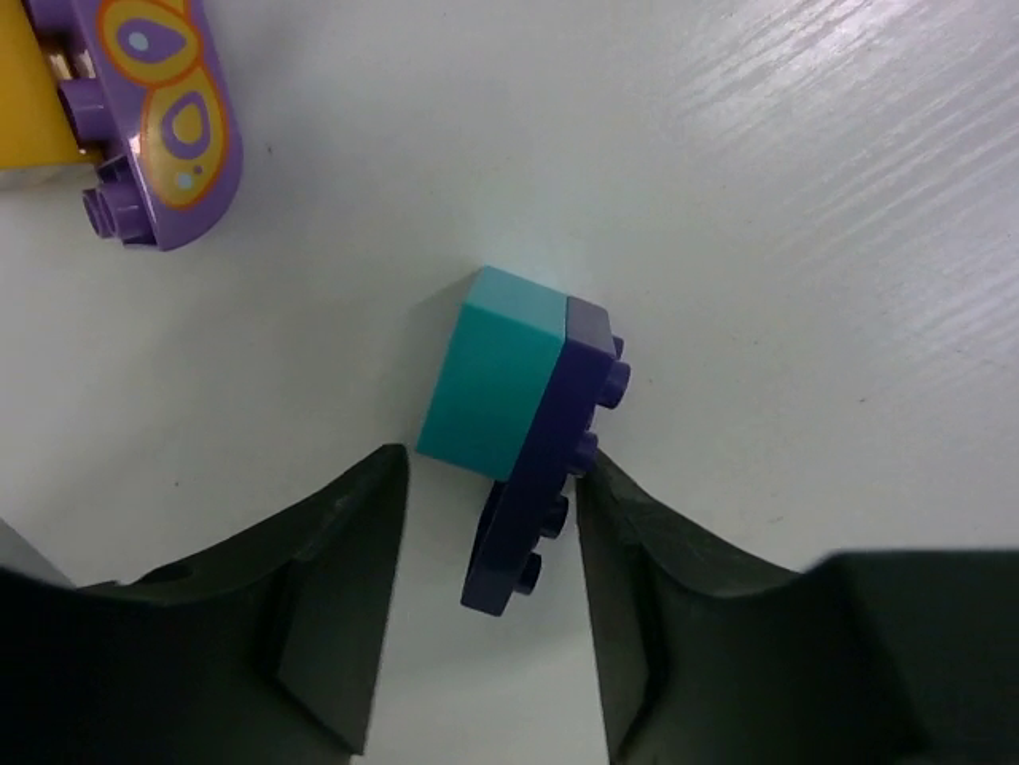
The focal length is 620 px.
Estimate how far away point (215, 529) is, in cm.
16.9
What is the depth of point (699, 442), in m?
0.14
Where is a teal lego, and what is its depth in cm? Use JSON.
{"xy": [507, 341], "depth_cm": 11.1}
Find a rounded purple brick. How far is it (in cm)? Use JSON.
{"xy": [83, 99], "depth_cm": 9.6}
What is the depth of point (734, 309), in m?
0.13
